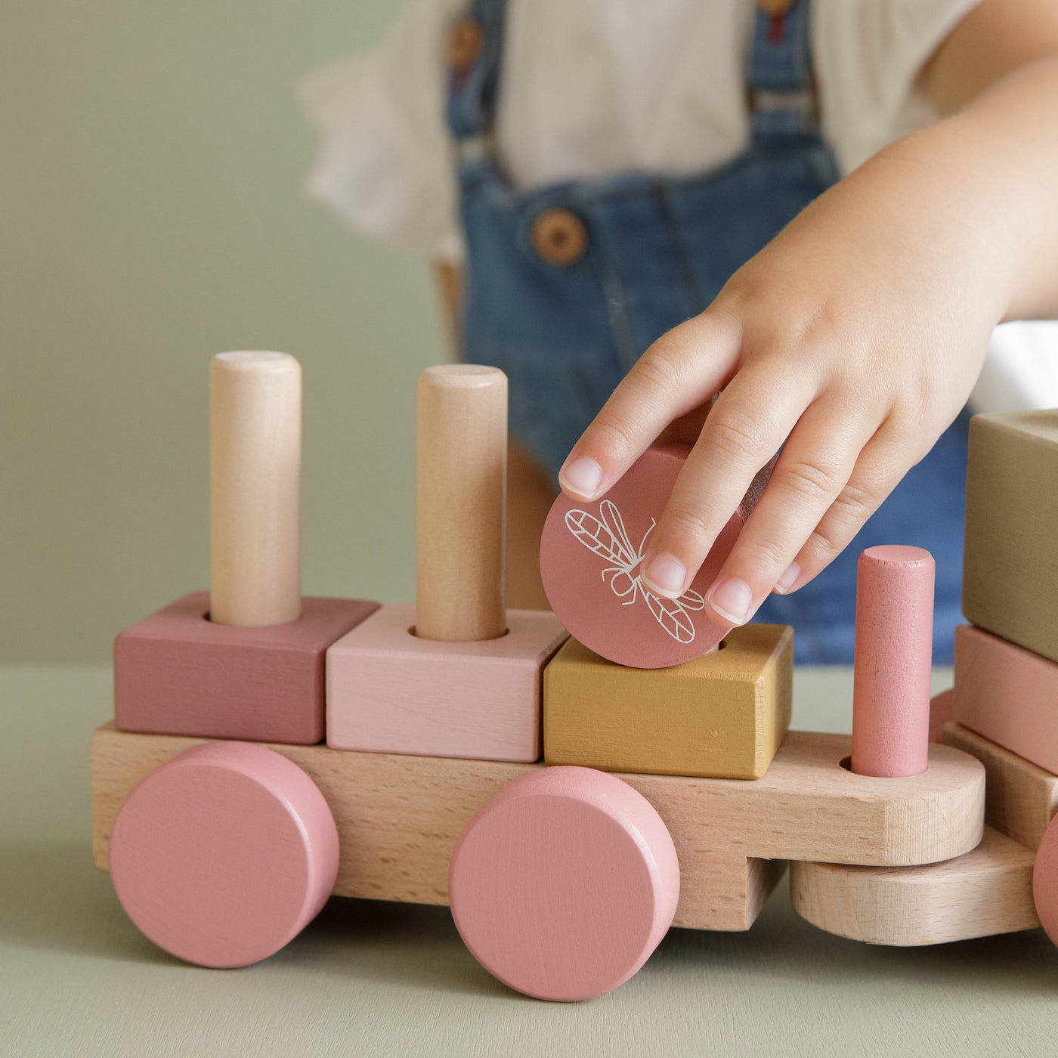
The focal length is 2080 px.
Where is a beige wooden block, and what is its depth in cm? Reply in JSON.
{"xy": [694, 812], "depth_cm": 33.4}
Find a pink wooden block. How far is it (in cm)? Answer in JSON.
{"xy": [229, 672], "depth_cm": 35.0}
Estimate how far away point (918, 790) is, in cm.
32.9
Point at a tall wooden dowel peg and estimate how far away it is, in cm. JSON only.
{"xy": [462, 504], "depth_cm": 34.6}
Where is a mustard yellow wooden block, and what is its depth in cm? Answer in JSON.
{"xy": [673, 709], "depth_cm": 33.2}
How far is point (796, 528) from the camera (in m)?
0.321
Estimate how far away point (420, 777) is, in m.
0.344
